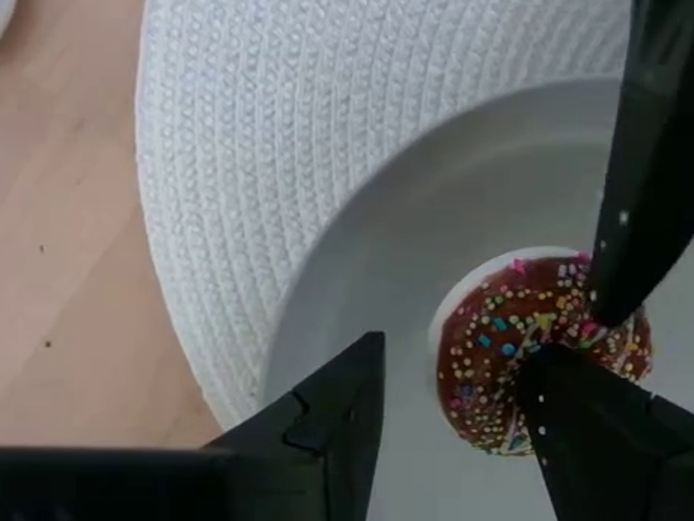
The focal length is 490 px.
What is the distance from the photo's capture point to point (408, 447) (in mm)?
152

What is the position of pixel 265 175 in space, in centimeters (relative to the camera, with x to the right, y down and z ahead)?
(-2.4, -2.5, 14.8)

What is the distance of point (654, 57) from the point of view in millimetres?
61

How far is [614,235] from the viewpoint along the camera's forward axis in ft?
0.241

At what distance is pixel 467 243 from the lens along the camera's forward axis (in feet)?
0.468

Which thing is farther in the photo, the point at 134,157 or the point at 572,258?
the point at 134,157

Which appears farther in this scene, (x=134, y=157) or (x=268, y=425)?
(x=134, y=157)

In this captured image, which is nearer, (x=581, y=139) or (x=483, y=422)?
(x=483, y=422)

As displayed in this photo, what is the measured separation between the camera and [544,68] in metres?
0.148

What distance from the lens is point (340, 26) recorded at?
14.5 cm

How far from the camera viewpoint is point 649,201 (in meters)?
0.067

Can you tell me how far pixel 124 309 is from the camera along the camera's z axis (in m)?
0.152

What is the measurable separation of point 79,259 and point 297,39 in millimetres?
91

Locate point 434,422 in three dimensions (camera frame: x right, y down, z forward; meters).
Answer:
(0.028, 0.051, 0.151)

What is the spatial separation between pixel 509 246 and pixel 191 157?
9.8cm

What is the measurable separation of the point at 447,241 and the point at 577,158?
49 mm

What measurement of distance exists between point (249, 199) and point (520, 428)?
3.84 inches
